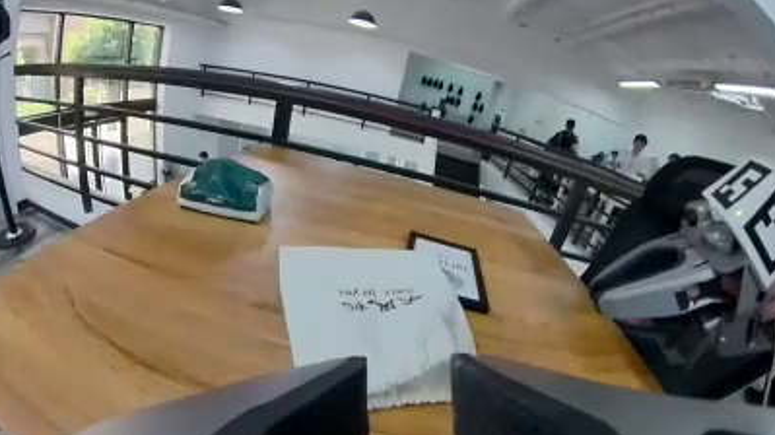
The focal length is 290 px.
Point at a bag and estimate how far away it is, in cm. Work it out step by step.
Pixel: (371, 315)
Endpoints: (286, 327), (469, 327)
Size in the image = 469 - 286 = 183 px
Physical size ≈ 22.0 cm
Depth = focal length · physical size / size in the image = 290 · 22.0 / 183 = 34.9 cm
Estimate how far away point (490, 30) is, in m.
5.531
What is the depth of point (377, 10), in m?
5.335
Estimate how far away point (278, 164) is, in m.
0.823
